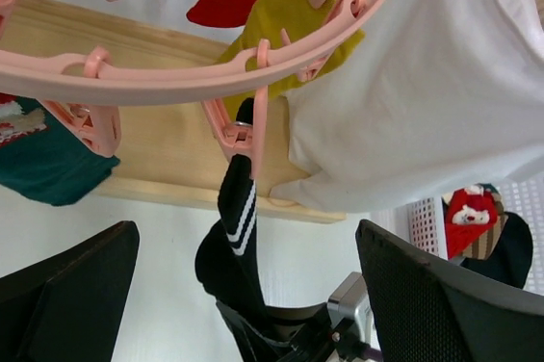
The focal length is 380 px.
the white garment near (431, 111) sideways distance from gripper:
Right 0.18 m.
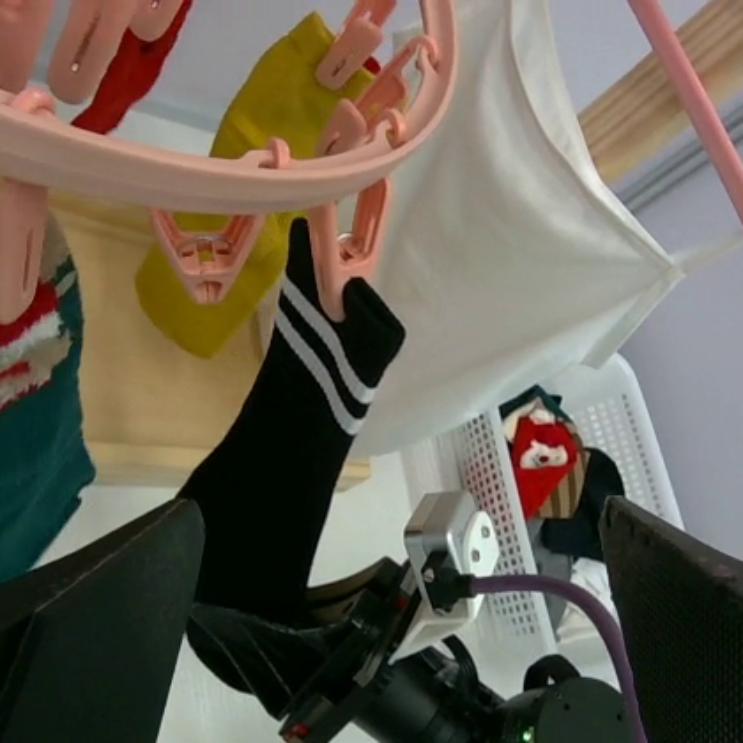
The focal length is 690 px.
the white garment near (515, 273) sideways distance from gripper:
Right 0.08 m.
